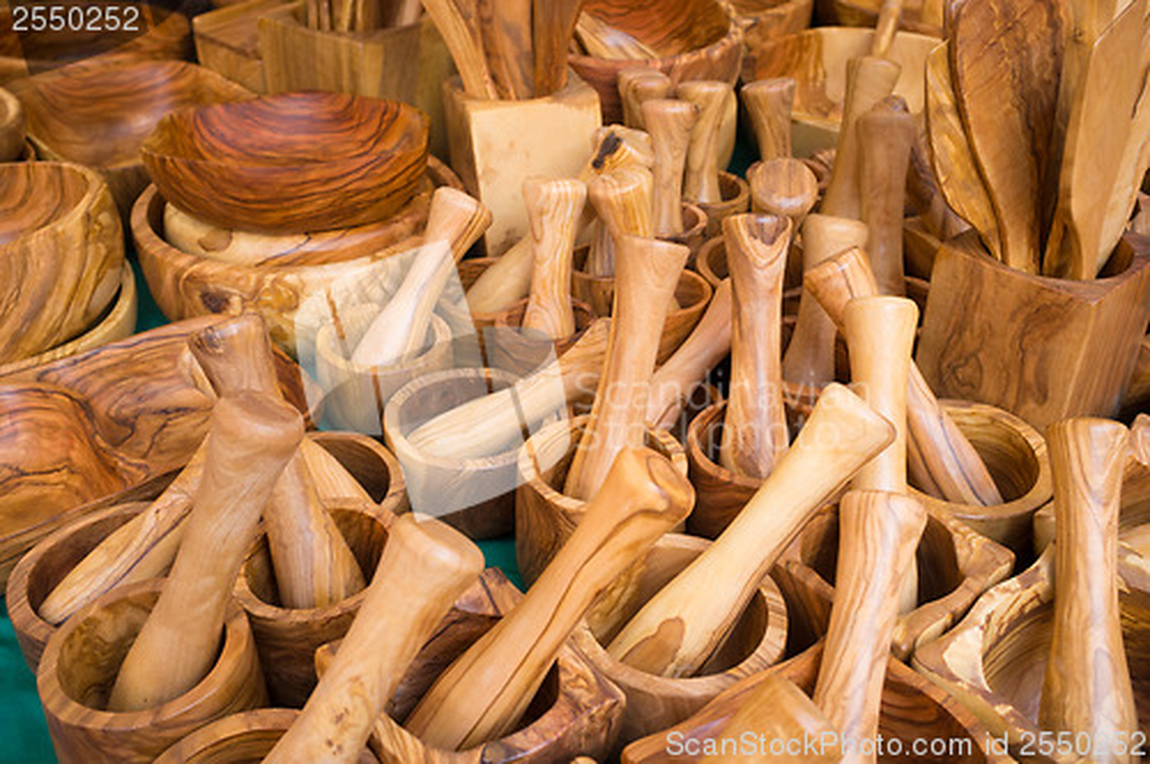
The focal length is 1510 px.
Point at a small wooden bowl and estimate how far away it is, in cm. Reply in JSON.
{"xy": [290, 162], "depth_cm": 91.6}
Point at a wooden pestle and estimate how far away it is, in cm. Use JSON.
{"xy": [1086, 592], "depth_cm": 64.0}
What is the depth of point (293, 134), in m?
0.946
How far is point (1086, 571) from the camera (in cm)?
64.2
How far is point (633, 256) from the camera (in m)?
0.682
